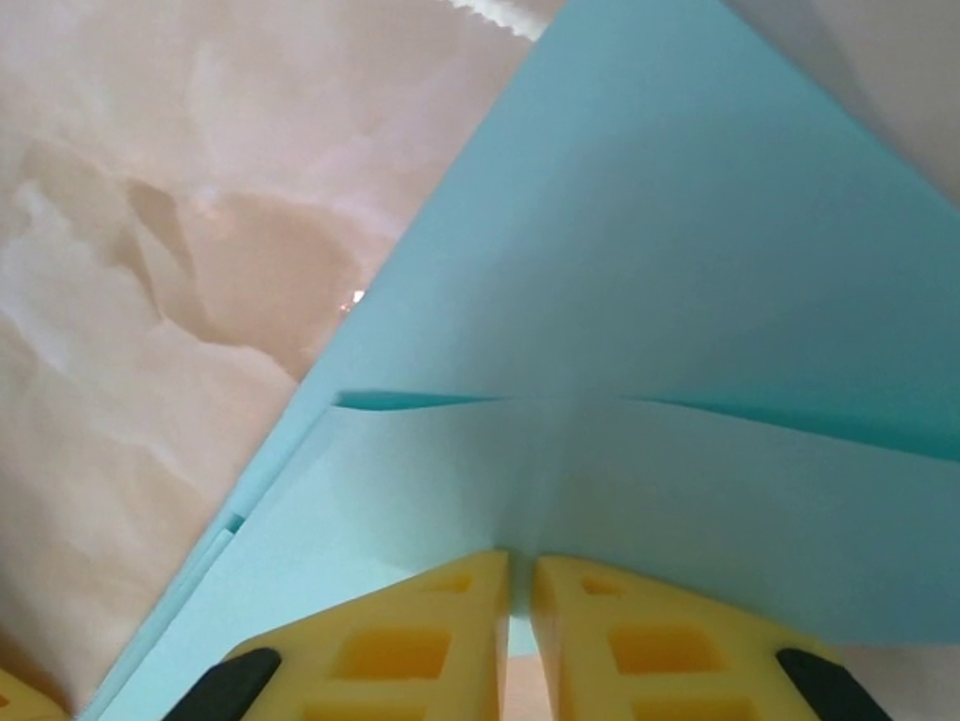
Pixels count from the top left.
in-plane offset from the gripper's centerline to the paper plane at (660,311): right by 0.5 inches, up by 1.8 inches
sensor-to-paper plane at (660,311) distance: 2.7 inches
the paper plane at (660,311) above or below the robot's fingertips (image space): above
